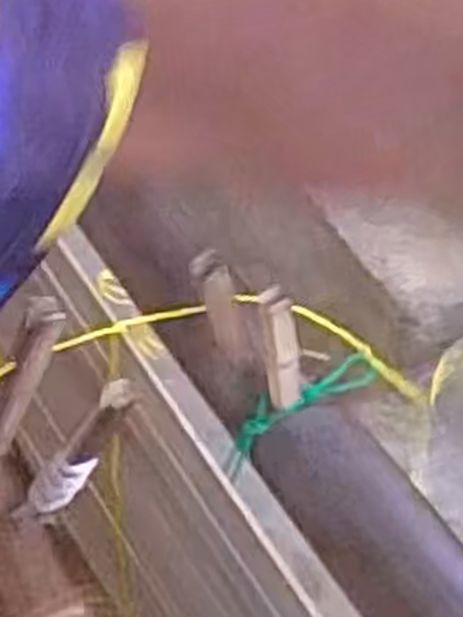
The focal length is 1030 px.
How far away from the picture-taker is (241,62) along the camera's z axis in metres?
1.74

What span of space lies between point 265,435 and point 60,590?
0.12 metres

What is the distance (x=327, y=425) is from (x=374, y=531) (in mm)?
49

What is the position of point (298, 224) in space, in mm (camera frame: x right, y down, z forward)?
(86, -109, 1331)

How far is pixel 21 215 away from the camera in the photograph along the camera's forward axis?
0.25 metres

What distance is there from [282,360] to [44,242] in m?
0.18

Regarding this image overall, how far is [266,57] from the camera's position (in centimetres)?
175.7

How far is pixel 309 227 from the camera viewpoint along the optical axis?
132.1cm

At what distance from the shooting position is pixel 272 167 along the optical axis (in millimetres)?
1372

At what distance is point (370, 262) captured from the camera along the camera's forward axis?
1.33m

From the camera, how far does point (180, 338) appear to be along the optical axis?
0.54 m

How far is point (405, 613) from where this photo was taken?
462 mm

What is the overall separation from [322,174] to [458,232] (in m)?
0.20

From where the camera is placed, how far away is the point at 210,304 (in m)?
0.43

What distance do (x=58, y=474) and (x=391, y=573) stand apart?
0.512 feet

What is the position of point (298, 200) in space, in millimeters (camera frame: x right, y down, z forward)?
(88, -144, 1364)

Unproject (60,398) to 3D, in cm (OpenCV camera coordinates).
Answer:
(-8.0, 4.2, 48.8)

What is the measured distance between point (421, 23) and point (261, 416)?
4.423 ft
